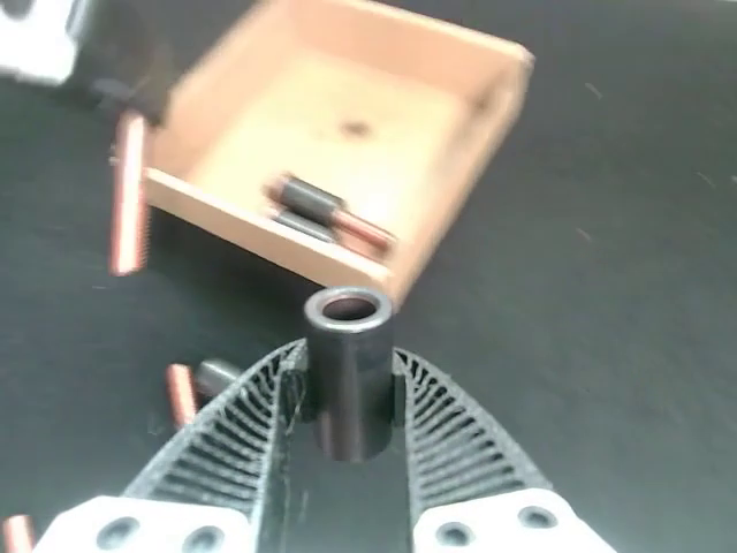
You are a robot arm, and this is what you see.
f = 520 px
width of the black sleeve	20 mm
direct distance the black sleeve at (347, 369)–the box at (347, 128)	222 mm
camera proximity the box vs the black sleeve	the black sleeve
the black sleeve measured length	43 mm
